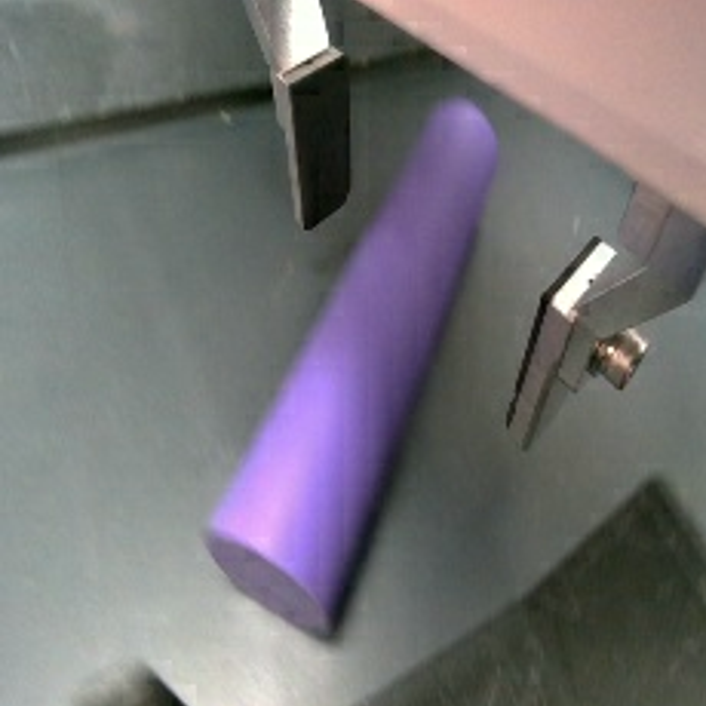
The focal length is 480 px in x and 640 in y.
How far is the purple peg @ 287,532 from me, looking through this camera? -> Roughly 10.6 cm
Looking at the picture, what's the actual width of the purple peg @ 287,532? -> Roughly 3.3 cm
